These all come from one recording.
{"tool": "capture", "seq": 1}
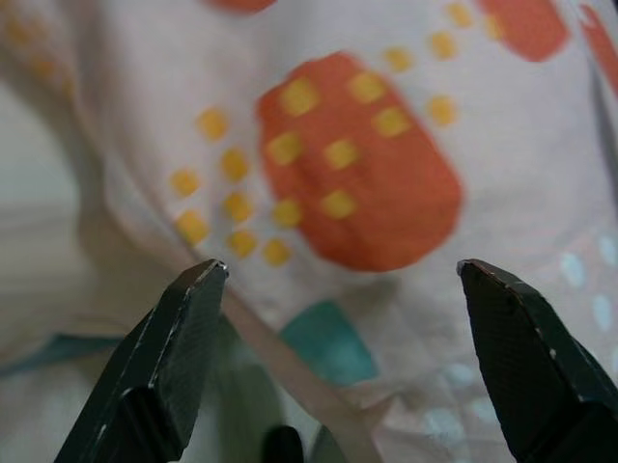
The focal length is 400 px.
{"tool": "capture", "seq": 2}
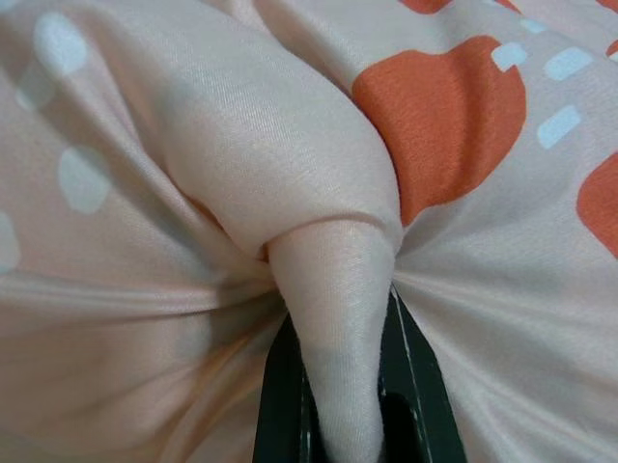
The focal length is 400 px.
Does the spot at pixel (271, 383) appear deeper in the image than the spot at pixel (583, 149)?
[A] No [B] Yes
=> A
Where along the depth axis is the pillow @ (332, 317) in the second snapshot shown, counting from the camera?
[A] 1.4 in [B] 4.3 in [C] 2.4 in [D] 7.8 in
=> C
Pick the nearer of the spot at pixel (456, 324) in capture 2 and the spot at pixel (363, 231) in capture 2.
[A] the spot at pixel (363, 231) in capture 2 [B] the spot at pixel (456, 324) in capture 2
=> A
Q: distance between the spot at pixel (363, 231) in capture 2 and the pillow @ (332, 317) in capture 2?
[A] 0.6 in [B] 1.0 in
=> A
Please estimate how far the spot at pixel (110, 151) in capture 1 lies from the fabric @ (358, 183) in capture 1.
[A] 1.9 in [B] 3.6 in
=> B
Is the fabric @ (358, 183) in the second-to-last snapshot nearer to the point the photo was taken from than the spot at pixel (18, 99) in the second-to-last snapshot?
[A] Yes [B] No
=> A
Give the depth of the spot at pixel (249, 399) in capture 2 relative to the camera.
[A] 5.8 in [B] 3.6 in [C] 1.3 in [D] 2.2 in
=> B
